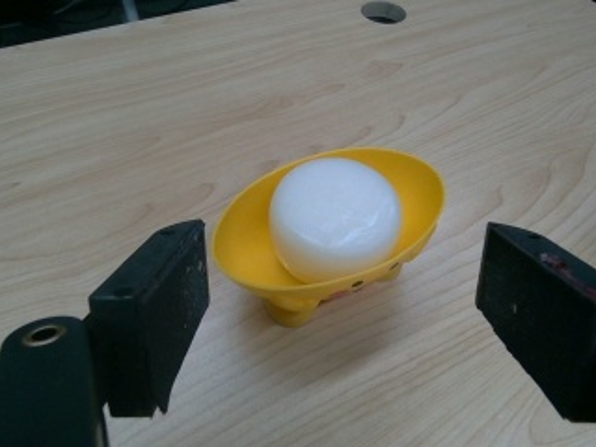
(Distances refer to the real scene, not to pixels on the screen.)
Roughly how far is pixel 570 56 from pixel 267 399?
1.420 feet

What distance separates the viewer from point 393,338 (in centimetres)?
22.0

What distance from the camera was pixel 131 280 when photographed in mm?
71

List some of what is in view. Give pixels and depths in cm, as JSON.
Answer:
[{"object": "bowl", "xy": [416, 187], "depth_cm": 22.4}, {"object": "white ball", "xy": [334, 216], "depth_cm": 18.7}]

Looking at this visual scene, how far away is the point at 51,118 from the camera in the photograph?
1.025 feet

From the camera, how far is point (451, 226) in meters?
0.267

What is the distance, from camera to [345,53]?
0.383 metres

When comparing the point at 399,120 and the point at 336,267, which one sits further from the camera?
the point at 399,120

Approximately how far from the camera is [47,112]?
0.316 meters

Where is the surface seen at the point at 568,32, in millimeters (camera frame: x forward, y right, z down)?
(428, 293, -206)

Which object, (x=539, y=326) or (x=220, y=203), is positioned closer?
(x=539, y=326)

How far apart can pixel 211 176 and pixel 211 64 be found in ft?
0.447

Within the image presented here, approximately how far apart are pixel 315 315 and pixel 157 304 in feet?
0.536

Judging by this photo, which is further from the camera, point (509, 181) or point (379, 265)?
point (509, 181)

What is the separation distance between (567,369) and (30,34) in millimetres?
1825

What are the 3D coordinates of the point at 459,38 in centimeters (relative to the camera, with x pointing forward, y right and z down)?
(40.9, 16.5, -19.0)

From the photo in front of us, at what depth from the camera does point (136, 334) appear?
0.067 meters

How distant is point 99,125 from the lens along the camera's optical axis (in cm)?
31.0
